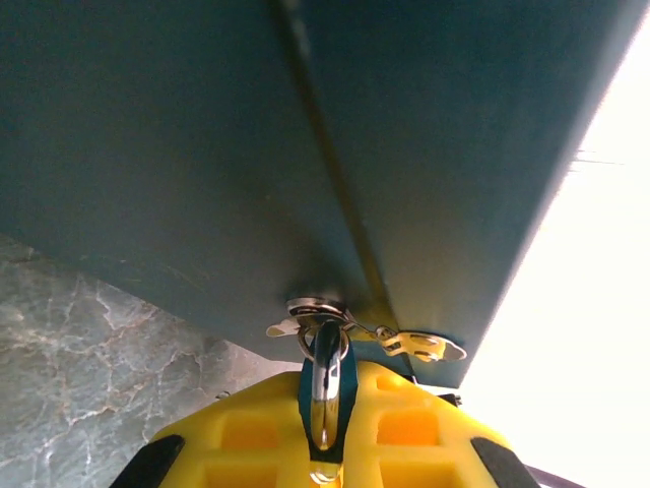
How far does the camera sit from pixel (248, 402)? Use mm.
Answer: 76 millimeters
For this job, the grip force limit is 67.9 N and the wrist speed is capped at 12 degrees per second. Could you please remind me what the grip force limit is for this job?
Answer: 67.9 N
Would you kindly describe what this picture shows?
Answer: A yellow gripper with black tips is positioned at a shiny metal fitting with small attached pieces on a dark, blue-green surface, beside a grey marbled surface.
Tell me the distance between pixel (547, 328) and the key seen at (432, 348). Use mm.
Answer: 637 millimeters
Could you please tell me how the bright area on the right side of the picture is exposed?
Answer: It is heavily overexposed and looks almost pure white.
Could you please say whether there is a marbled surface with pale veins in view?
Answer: Yes, there is a grey marbled surface with pale veins.
